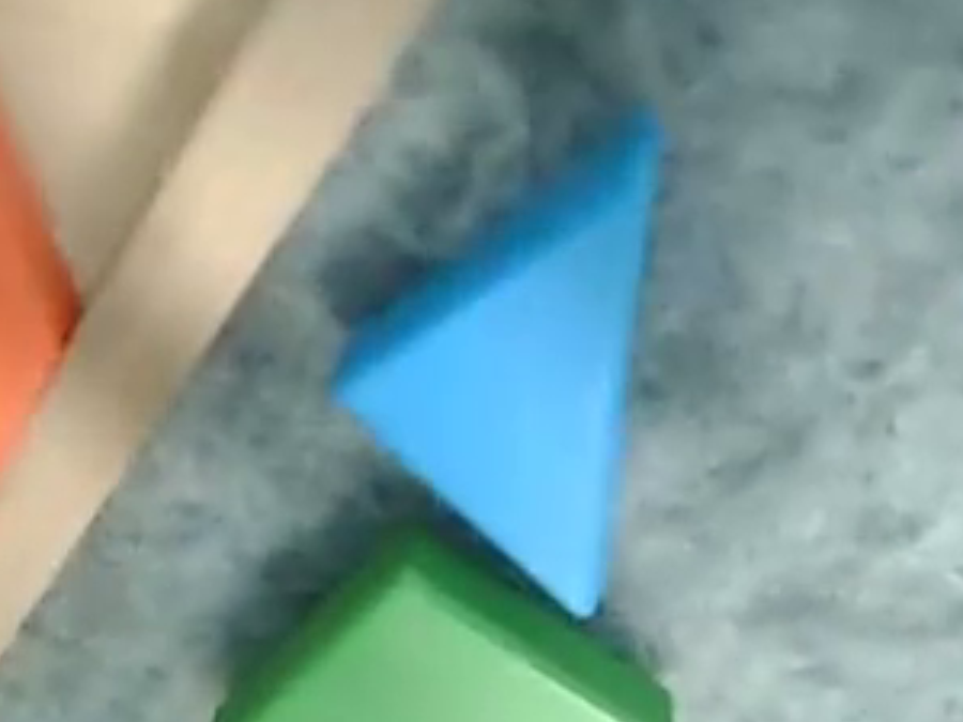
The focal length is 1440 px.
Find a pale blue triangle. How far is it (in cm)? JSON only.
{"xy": [486, 377], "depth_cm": 11.8}
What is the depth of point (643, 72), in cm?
11.0
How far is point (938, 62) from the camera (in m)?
0.11
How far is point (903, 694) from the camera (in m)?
0.15
